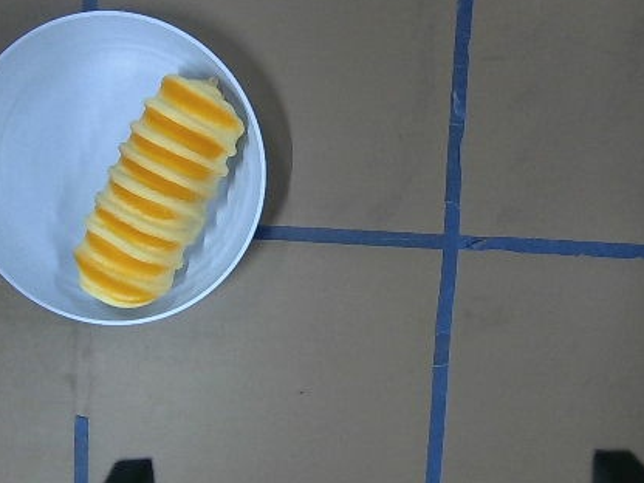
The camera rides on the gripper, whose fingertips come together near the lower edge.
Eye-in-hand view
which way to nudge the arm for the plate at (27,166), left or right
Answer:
Left
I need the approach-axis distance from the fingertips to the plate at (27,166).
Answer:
Roughly 0.329 m
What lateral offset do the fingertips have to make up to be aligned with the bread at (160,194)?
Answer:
Left by 0.108 m
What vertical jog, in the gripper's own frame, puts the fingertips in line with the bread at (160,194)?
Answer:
Up by 0.037 m
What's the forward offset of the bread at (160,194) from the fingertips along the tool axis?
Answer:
Roughly 0.285 m
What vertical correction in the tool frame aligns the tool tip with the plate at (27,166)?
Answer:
Up by 0.052 m
